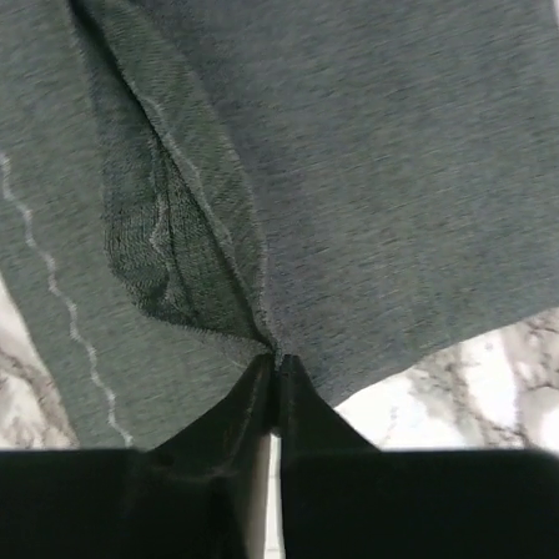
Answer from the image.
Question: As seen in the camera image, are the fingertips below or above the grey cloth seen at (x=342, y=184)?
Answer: Below

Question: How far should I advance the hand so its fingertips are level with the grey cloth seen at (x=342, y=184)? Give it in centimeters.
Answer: About 10.0 centimeters

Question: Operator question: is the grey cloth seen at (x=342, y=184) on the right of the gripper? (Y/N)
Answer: Y

